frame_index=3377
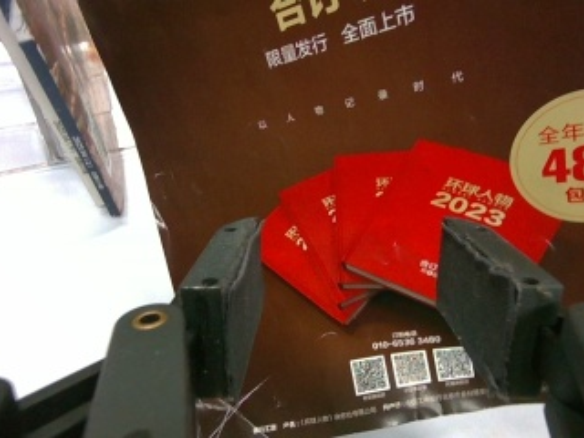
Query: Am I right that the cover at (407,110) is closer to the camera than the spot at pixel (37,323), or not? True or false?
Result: true
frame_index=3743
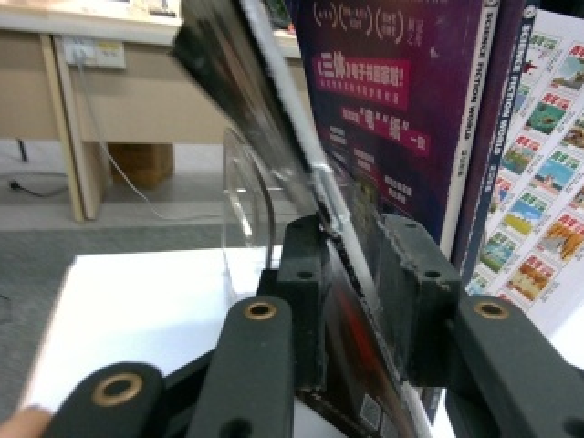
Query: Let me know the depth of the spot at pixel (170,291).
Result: 35.9 centimeters
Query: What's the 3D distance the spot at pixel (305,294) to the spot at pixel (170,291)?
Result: 30.6 centimeters
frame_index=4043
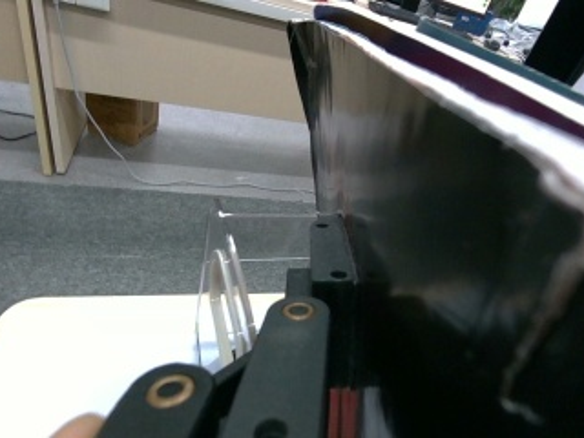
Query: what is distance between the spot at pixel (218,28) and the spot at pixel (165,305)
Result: 113.4 centimeters
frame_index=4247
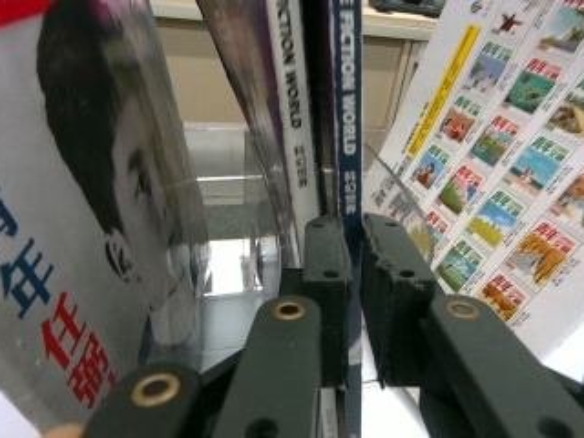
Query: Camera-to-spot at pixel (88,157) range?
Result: 14.2 centimeters
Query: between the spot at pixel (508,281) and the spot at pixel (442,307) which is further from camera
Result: the spot at pixel (508,281)
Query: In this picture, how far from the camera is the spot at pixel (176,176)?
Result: 25.2 centimeters
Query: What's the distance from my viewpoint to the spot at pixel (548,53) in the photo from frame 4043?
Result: 120.2 centimeters
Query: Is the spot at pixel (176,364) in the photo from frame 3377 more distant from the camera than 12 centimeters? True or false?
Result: false
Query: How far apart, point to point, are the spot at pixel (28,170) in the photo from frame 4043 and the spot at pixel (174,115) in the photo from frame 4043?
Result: 76.6 centimeters
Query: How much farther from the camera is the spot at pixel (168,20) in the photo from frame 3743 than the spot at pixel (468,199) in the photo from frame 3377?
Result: 120.3 centimeters
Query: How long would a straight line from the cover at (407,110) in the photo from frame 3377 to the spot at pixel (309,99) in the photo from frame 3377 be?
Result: 4.1 centimeters
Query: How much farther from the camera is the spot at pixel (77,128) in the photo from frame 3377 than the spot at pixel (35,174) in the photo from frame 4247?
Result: 8.8 centimeters
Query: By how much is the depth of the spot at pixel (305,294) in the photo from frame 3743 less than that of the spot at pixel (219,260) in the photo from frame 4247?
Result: 27.9 centimeters
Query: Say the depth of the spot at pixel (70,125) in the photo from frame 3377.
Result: 19.8 centimeters
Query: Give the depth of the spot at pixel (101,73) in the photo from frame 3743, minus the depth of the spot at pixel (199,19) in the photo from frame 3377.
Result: 116.3 centimeters
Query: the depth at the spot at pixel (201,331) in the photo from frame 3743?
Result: 32.2 centimeters
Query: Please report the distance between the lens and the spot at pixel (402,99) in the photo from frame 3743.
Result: 18.5 centimeters
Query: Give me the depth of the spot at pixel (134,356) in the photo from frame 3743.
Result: 29.4 centimeters
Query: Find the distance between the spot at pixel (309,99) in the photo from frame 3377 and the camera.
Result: 16.6 centimeters
